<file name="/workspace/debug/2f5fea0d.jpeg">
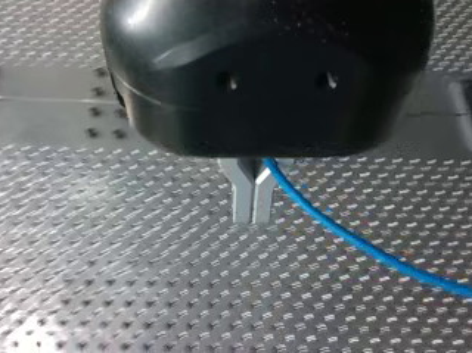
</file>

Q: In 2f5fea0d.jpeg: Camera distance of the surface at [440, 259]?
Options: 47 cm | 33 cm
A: 47 cm
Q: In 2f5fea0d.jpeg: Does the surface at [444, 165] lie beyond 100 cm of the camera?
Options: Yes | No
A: No
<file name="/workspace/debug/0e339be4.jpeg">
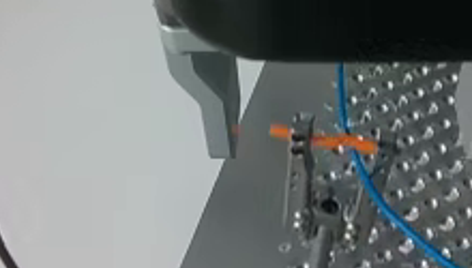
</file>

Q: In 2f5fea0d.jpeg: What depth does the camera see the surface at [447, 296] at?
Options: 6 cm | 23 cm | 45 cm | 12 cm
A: 45 cm
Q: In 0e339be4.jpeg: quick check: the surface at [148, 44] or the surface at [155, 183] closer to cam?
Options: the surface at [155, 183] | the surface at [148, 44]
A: the surface at [155, 183]
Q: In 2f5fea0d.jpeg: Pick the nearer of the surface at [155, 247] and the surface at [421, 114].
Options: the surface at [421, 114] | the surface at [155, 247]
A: the surface at [155, 247]
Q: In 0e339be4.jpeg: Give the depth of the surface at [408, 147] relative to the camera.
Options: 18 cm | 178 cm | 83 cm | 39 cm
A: 39 cm
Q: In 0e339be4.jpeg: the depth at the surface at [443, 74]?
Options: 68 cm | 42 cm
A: 42 cm
